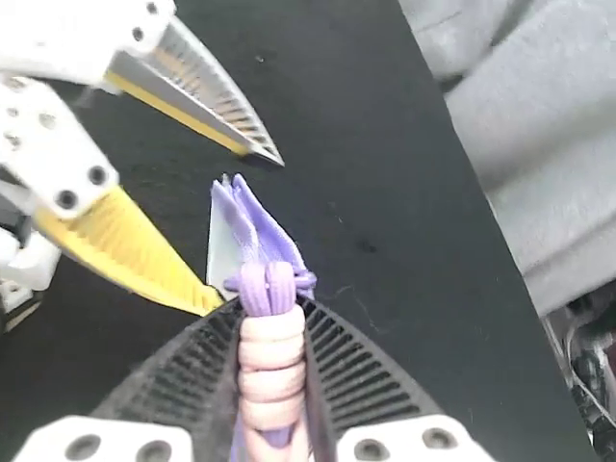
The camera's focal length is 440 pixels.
<question>Estimate the camera's range to the spot at pixel [348, 249].</question>
<answer>Maybe 0.366 m.</answer>
<question>Which one is farther, camera-wise: the spot at pixel [440, 224] or the spot at pixel [104, 314]?</question>
<answer>The spot at pixel [440, 224] lies farther out.</answer>
<question>how far away is the spot at pixel [21, 171] from the camera in this shot</question>
<answer>About 0.105 m from the camera.</answer>
<question>How far would I have to move to get from the spot at pixel [348, 249] to the spot at pixel [440, 224] in a straight line?</question>
<answer>roughly 0.106 m</answer>
